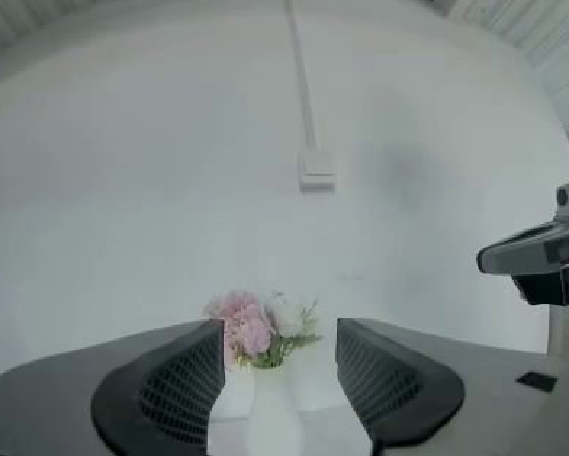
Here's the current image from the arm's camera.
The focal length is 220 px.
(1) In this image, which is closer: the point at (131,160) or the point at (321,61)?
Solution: The point at (131,160)
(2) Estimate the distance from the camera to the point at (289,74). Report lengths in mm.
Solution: 604mm
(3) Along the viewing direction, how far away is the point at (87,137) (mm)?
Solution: 522mm
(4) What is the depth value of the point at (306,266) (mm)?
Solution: 510mm
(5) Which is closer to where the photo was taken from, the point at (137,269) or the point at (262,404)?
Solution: The point at (262,404)
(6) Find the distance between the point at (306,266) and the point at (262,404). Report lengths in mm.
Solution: 297mm
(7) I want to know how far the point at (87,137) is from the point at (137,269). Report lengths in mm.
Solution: 474mm
